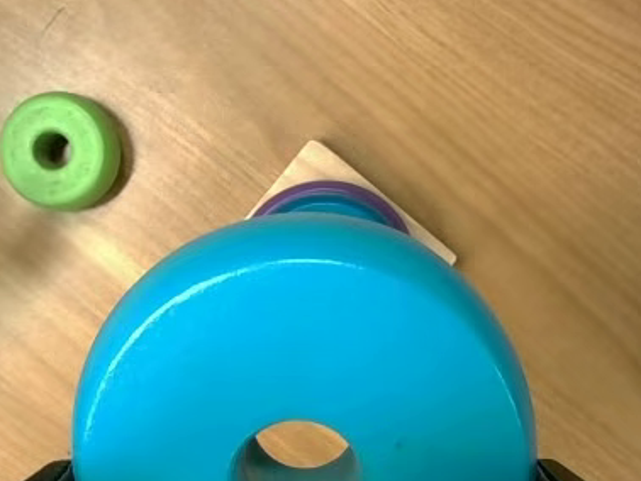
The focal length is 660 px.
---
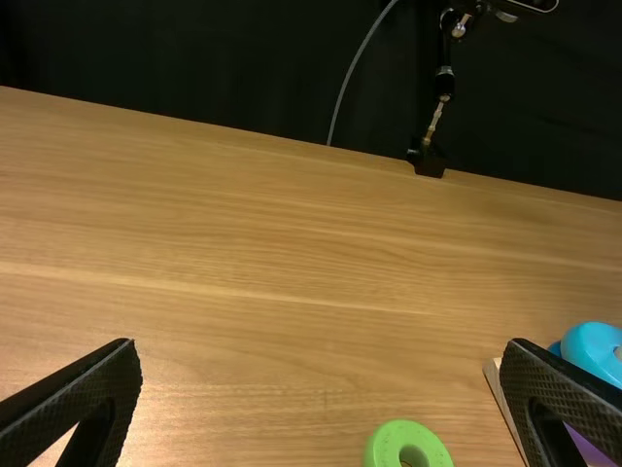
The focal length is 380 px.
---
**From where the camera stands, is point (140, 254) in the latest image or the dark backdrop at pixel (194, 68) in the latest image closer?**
Point (140, 254) in the latest image

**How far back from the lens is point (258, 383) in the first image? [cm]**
~8.1 cm

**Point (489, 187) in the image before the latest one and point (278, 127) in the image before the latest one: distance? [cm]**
~10.1 cm

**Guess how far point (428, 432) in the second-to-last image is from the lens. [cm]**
~8.2 cm

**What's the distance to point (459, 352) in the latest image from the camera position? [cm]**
~31.0 cm

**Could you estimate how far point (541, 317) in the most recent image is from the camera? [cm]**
~37.2 cm

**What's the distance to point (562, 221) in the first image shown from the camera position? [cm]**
~31.0 cm

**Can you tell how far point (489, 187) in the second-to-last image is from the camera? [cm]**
~30.9 cm

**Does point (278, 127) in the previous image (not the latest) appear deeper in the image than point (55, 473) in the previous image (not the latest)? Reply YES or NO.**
YES

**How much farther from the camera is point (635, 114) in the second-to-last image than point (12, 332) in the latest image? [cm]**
6.6 cm

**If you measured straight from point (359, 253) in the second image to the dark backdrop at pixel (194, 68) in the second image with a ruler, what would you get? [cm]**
~43.8 cm

